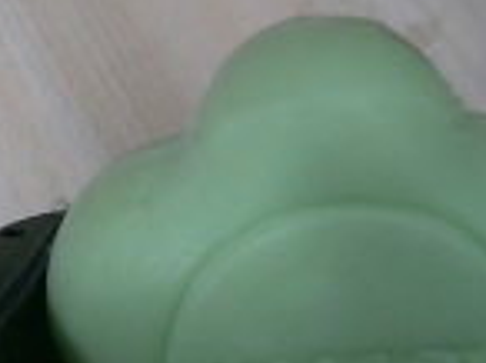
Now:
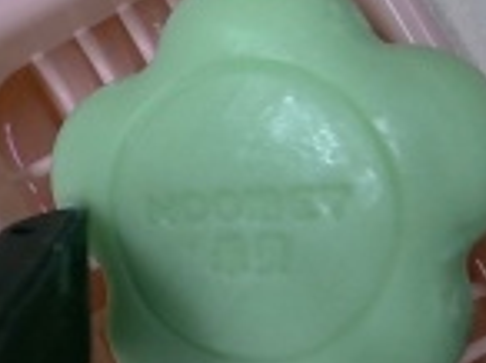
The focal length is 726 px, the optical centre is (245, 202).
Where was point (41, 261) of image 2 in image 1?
on the gripper
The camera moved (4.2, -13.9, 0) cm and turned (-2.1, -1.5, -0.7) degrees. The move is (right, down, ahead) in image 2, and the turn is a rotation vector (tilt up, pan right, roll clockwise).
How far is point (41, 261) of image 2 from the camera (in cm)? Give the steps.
Same point in image 1: it moves with the camera, so can't triangulate
Depth ≈ 7.7 cm
